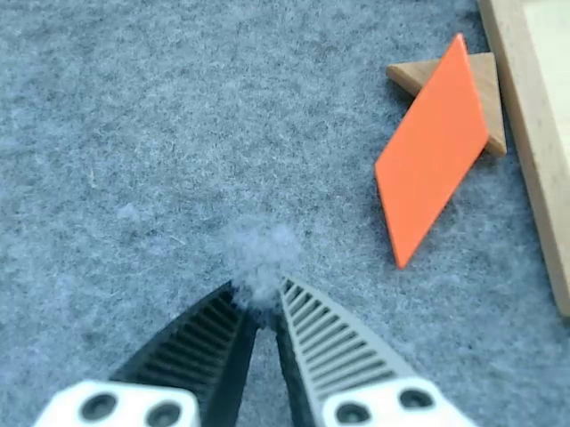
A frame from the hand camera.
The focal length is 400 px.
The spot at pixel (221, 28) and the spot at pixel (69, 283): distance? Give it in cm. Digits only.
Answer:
10.1
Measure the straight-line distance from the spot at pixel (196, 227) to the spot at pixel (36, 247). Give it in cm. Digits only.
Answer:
5.5
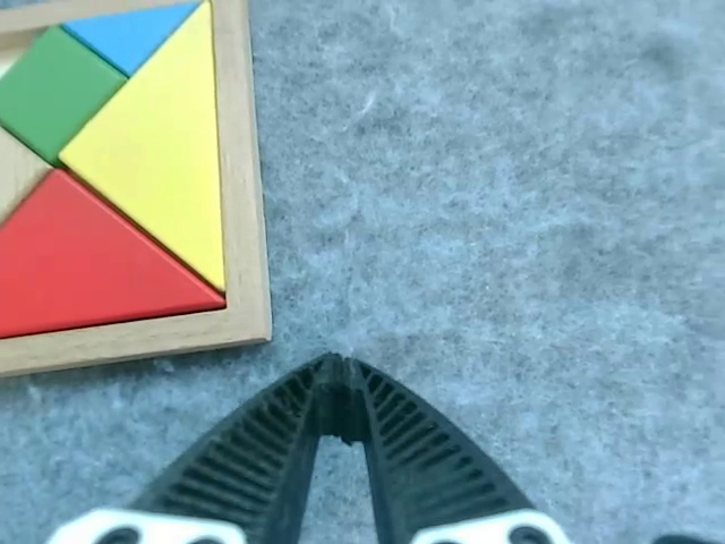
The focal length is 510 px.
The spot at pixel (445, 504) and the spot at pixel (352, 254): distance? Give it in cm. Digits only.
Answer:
7.8
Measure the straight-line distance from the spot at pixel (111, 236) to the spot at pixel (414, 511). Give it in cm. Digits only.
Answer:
11.1
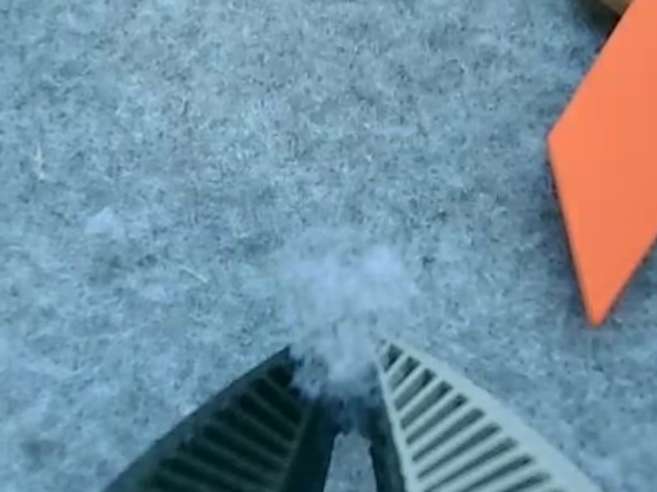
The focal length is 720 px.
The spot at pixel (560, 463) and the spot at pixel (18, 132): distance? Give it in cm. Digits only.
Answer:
11.5
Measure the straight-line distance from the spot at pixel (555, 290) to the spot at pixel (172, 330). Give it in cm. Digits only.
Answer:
6.9
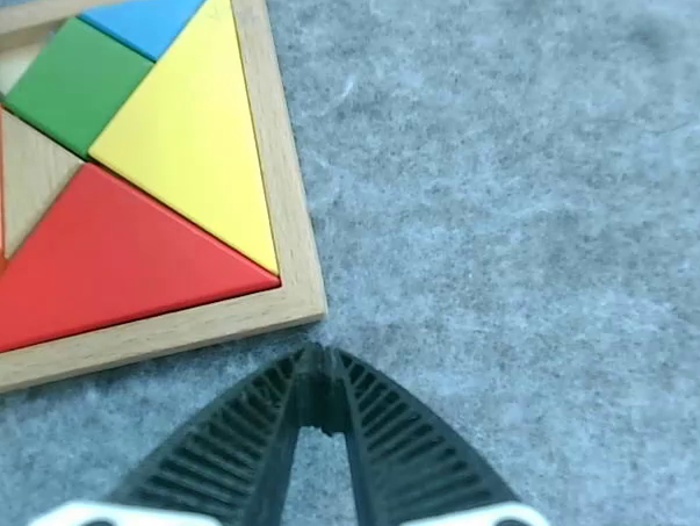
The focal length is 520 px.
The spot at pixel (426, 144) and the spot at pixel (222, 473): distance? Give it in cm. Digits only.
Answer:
10.4
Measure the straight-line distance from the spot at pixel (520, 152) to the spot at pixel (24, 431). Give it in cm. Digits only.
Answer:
15.6
